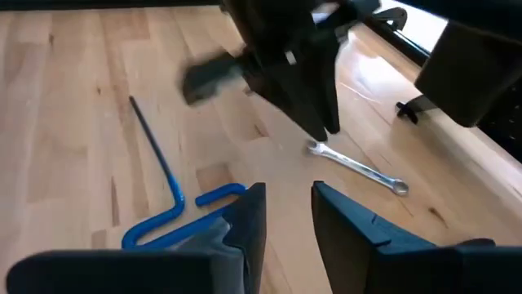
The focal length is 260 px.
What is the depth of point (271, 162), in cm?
26.5
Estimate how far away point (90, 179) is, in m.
0.225
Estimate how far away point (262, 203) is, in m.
0.086
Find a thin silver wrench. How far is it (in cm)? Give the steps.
Pixel: (359, 167)
Edges: (308, 143), (408, 191)
Size in the image = sqrt((408 - 308)**2 + (191 - 143)**2) = 111 px
Physical size ~ 11.1 cm
Depth = focal length * physical size / size in the image = 260 * 11.1 / 111 = 26.0 cm
